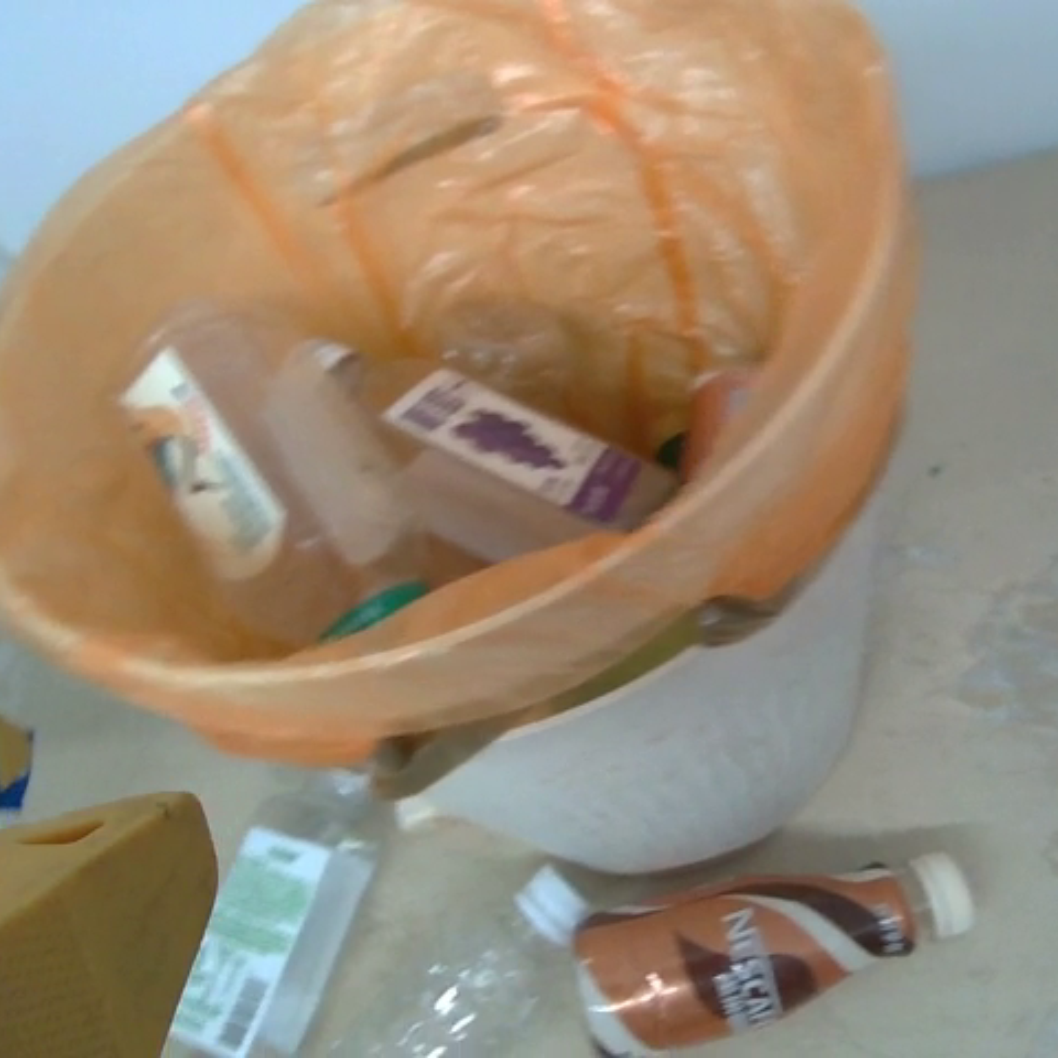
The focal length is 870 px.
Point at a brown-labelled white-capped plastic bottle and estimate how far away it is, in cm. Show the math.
Position in the image: (713, 964)
Edges: (583, 995), (971, 901)
Apparent size = √((971 - 583)² + (995 - 901)²) = 399 px
Physical size ≈ 16.2 cm
Distance = focal length · physical size / apparent size = 870 · 16.2 / 399 = 35.3 cm
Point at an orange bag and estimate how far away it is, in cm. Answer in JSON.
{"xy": [673, 175], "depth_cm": 33.3}
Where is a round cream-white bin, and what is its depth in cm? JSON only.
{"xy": [677, 770], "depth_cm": 26.9}
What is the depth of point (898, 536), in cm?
48.0
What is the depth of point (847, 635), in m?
0.312
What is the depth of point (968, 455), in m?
0.496
